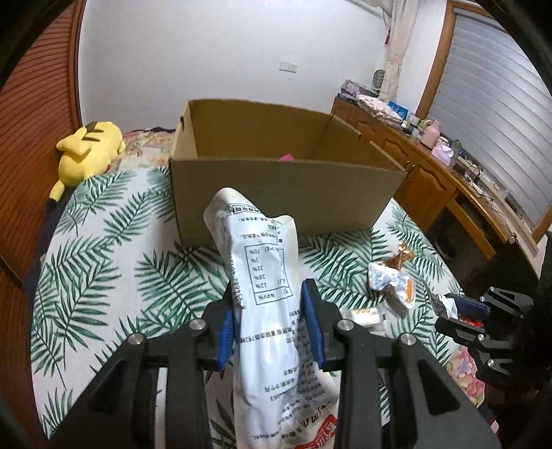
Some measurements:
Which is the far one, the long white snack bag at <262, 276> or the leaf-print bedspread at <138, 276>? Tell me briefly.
The leaf-print bedspread is deeper.
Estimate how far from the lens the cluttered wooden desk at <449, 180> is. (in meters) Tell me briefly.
0.955 m from the camera.
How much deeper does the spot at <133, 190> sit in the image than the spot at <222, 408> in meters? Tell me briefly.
Roughly 0.159 m.
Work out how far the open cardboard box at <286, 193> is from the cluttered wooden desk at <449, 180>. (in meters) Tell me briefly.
It's about 1.325 m.
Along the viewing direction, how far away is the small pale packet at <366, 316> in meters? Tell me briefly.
Looks like 0.210 m.
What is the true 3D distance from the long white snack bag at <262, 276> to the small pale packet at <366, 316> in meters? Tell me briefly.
Around 0.178 m, point to point.
